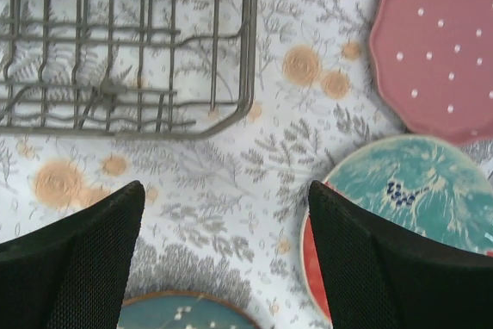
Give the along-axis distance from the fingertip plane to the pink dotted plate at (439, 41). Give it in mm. That'd be 224 millimetres.
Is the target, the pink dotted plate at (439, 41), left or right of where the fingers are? That's right.
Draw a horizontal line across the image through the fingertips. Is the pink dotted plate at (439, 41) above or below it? In the image, the pink dotted plate at (439, 41) is above the fingertips.
